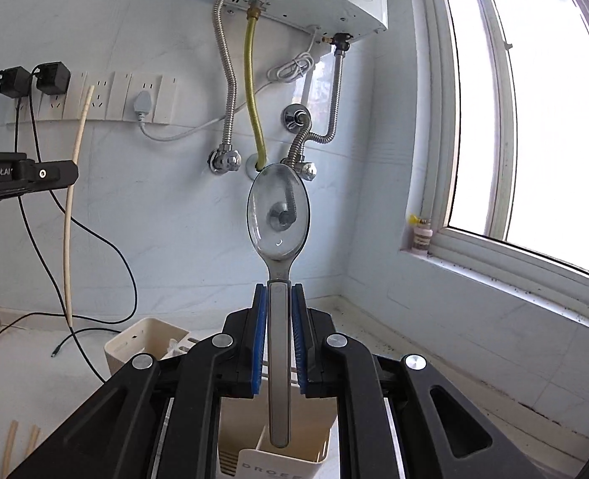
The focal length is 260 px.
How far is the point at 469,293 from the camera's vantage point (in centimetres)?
39.8

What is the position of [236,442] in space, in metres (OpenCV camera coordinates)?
(-0.056, 0.214, 0.205)

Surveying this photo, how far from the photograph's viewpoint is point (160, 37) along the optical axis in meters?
0.31

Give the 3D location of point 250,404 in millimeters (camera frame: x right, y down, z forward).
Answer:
(-37, 151, 199)

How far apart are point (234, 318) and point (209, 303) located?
45.5 centimetres

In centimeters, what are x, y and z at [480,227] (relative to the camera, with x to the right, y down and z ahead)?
(41.7, -2.2, 46.7)

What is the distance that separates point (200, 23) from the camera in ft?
1.09

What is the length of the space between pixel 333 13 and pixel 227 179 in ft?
1.29

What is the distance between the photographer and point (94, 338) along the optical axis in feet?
1.19

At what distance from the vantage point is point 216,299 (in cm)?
51.7

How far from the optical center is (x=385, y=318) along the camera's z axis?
569 millimetres

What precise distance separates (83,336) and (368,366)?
0.54m

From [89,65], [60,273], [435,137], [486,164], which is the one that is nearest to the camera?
[89,65]

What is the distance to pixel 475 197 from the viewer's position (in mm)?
475

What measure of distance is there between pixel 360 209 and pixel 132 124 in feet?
1.79

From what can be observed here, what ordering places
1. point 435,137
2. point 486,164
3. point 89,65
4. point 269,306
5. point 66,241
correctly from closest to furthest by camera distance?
point 269,306 < point 66,241 < point 89,65 < point 486,164 < point 435,137

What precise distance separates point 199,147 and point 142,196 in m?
0.13

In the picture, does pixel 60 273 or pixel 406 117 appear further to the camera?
pixel 406 117

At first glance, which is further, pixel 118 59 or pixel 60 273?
pixel 60 273

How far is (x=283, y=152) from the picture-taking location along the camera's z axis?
0.50 meters

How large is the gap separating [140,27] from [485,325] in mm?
826

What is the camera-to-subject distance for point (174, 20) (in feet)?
1.00

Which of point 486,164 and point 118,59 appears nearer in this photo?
point 118,59
